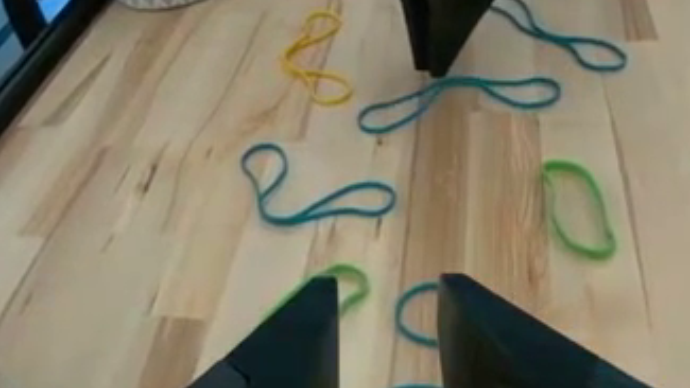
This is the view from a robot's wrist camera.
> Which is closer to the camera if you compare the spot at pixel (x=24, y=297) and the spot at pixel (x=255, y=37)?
The spot at pixel (x=24, y=297)
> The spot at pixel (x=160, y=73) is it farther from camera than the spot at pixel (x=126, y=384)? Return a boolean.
True
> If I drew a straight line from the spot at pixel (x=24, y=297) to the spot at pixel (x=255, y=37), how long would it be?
~11.4 inches
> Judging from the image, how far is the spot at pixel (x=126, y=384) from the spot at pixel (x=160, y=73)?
~11.6 inches
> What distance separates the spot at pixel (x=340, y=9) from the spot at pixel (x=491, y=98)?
~7.4 inches
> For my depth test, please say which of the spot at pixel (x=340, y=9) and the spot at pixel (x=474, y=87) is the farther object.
The spot at pixel (x=340, y=9)
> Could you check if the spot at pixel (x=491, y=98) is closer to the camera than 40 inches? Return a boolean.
True
